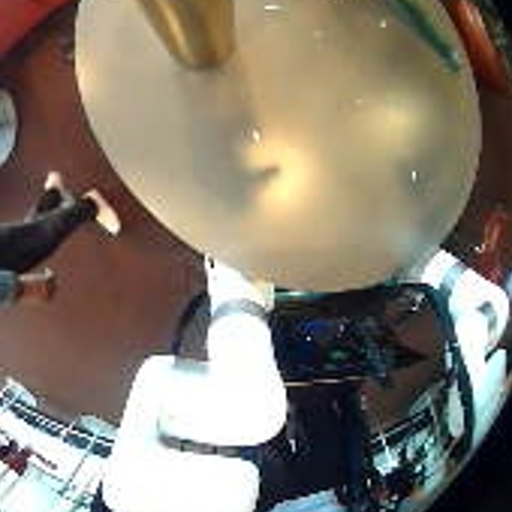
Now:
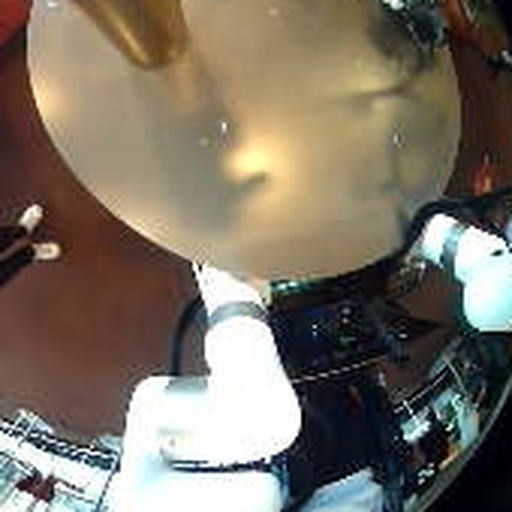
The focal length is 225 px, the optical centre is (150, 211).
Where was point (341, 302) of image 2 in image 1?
[337, 319]
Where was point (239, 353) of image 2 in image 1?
[238, 347]
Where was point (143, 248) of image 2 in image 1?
[155, 239]
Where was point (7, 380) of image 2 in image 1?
[1, 347]
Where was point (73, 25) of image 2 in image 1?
[124, 15]
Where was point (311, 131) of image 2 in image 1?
[336, 150]
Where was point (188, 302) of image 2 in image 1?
[192, 298]
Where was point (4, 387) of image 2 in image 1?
out of view
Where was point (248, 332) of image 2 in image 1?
[249, 329]
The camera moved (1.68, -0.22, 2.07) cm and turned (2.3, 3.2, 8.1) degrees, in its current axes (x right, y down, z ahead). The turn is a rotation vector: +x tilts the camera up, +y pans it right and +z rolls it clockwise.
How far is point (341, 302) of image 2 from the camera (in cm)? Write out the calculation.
Same point in image 1: (337, 319)
Lens distortion: too large to triangulate
Estimated depth ≈ 33.6 cm
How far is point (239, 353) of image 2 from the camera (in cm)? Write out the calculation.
Same point in image 1: (238, 347)
Lens distortion: too large to triangulate
Estimated depth ≈ 22.0 cm
